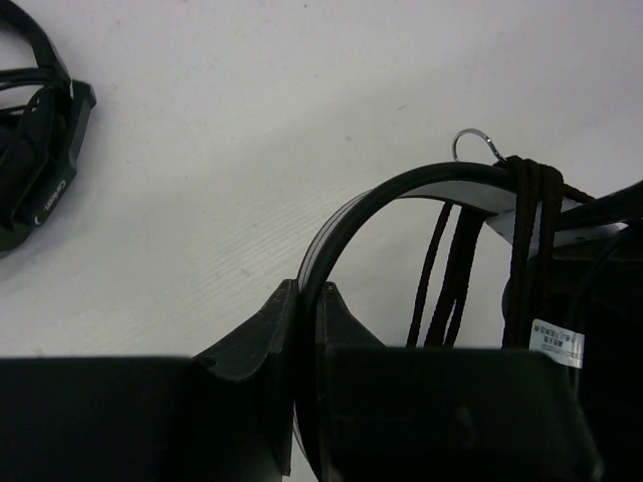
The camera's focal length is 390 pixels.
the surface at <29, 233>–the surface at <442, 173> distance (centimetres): 25.8
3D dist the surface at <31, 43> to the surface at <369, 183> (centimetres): 26.0
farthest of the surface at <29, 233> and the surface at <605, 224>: surface at <29, 233>
